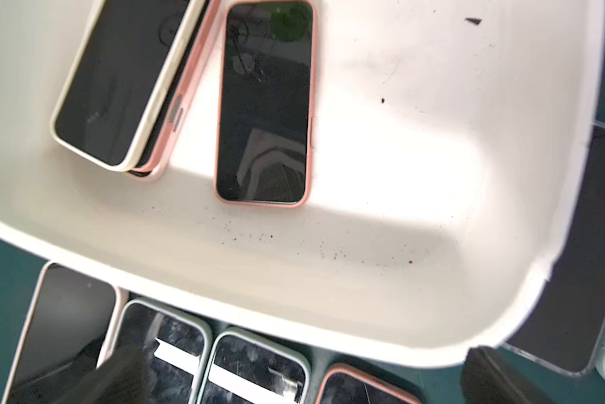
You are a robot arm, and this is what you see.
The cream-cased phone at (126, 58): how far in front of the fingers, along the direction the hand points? 7.8 inches more.
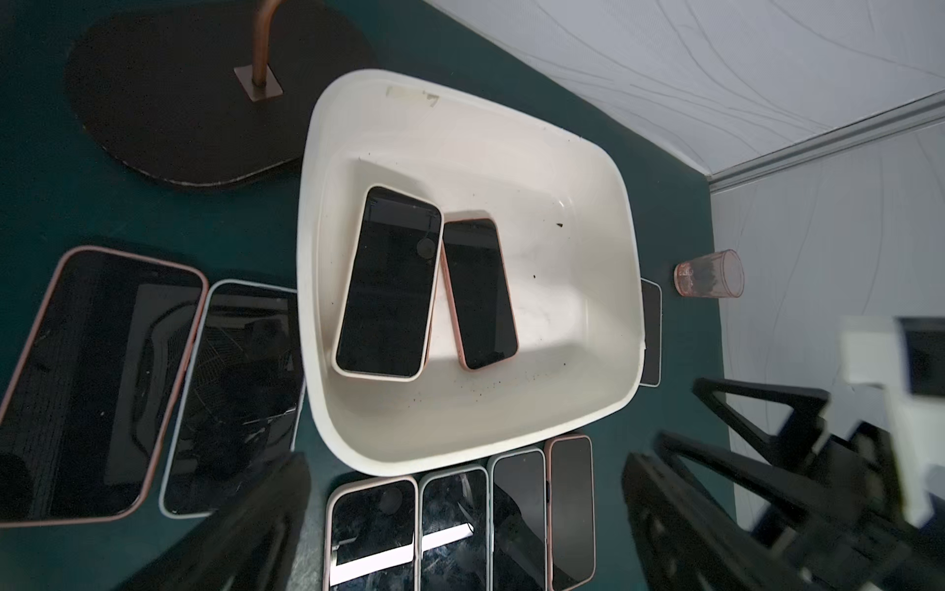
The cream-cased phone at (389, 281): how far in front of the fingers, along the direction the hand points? 7.3 inches more.
